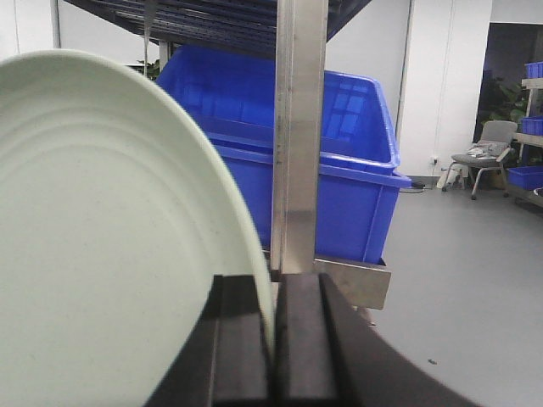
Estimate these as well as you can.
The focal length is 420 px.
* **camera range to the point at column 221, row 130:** 951 mm
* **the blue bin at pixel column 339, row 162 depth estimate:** 671 mm
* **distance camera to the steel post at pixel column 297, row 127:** 592 mm
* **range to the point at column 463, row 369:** 1666 mm
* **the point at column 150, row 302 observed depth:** 149 mm
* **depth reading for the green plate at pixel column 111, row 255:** 157 mm
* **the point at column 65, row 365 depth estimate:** 159 mm
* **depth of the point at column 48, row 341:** 162 mm
